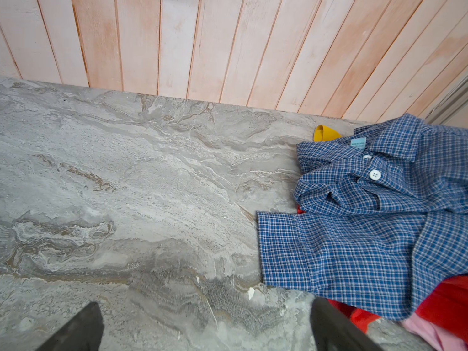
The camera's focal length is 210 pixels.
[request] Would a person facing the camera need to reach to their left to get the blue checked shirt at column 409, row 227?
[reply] yes
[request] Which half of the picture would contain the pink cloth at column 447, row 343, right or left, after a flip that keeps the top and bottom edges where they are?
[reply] left
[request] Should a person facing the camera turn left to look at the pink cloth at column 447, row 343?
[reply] yes
